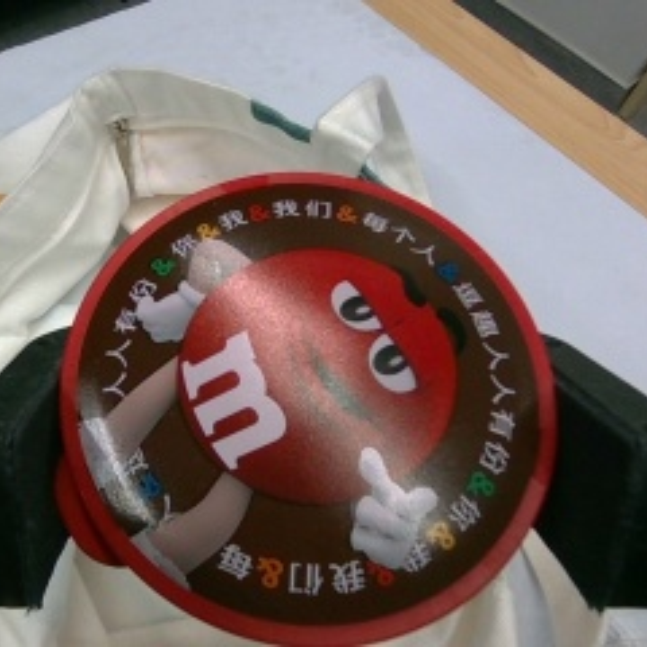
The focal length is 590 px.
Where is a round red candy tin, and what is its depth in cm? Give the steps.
Pixel: (308, 411)
Edge pixels: (62, 402), (553, 415)
Size in pixels = √((553 − 62)² + (415 − 402)²) = 491 px
Physical size ≈ 6.6 cm
Depth = focal length × physical size / size in pixels = 590 × 6.6 / 491 = 7.9 cm
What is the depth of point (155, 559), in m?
0.072
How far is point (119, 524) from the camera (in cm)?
7.3
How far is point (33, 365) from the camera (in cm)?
8.3
